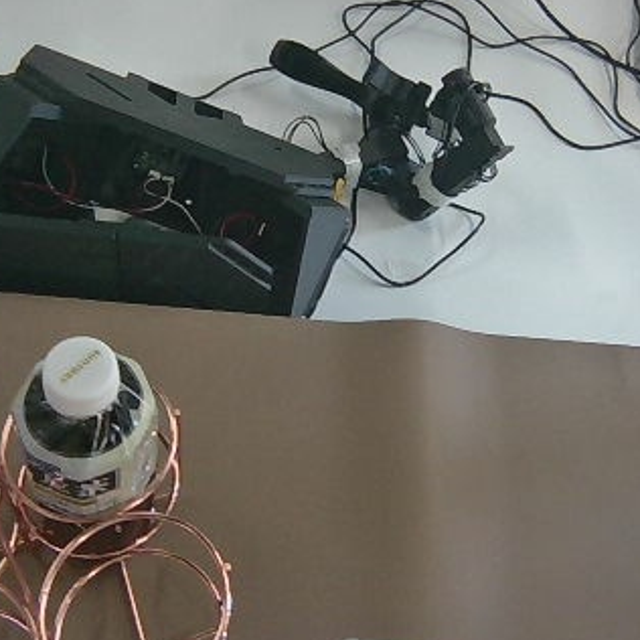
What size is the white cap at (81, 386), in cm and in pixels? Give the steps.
True span ≈ 3.3 cm
Edges: (81, 337), (81, 418)
Span in the image = 418 - 337 = 81 px
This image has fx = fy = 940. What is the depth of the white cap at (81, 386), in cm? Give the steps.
Distance from the camera = focal length × true span / span in the image = 940 × 3.3 / 81 = 38.3 cm
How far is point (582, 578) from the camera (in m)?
0.58
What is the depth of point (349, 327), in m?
0.66
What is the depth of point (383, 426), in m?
0.62
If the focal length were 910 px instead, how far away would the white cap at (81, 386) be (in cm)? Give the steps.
Distance from the camera = focal length × true span / span in the image = 910 × 3.3 / 81 = 37.1 cm
